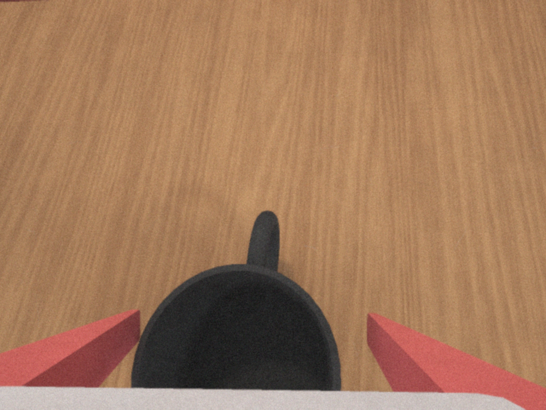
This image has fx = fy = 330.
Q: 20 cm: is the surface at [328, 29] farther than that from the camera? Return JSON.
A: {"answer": true}
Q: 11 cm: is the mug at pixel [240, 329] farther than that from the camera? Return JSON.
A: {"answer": true}
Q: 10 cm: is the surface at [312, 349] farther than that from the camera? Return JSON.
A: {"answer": true}
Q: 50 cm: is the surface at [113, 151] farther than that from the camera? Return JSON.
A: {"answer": false}
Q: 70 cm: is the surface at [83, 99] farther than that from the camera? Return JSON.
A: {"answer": false}
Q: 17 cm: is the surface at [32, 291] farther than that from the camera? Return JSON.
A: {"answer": true}
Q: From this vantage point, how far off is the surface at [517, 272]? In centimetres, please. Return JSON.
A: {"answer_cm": 20.4}
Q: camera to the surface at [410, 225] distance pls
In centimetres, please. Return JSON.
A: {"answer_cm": 22.3}
